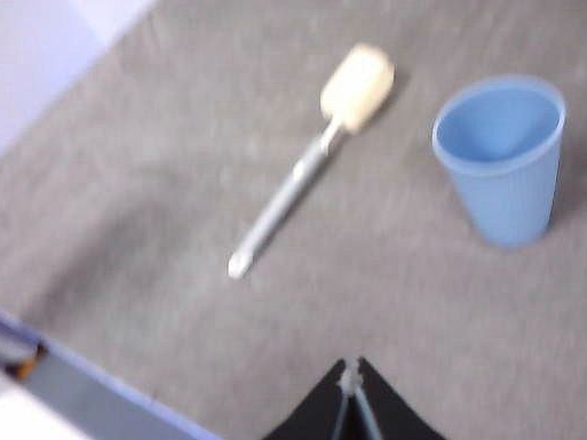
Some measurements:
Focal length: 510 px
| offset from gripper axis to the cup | Right by 10.6 centimeters, then up by 3.1 centimeters. |
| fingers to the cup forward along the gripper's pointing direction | 27.0 centimeters. |
